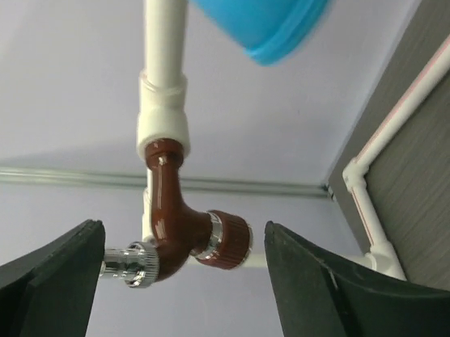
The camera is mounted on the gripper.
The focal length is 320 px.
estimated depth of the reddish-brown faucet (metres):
0.196
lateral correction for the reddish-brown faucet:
right
